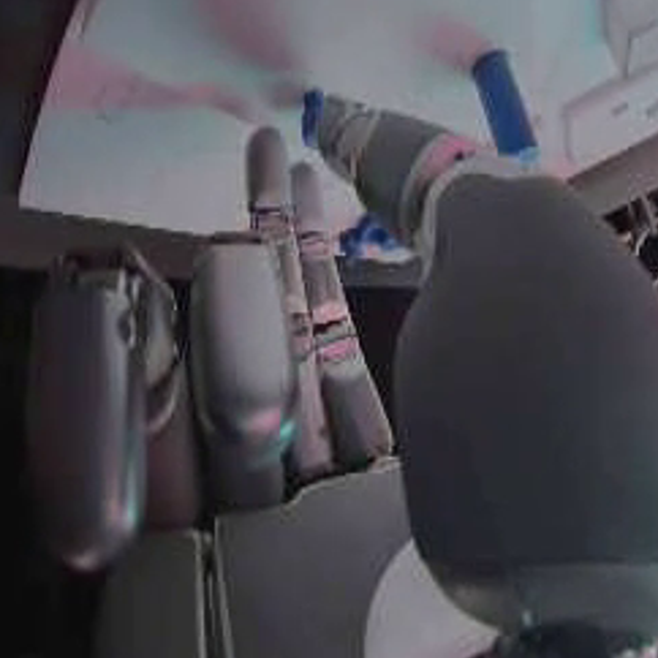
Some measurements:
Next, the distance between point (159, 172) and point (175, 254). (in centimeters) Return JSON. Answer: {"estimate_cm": 11.5}
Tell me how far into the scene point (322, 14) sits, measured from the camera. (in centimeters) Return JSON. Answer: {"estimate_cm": 10.3}
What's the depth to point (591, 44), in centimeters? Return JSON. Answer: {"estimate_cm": 12.6}
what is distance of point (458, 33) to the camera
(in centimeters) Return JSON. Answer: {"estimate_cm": 11.8}
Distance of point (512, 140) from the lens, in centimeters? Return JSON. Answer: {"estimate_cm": 11.1}
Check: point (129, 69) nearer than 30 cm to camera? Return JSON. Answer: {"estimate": true}
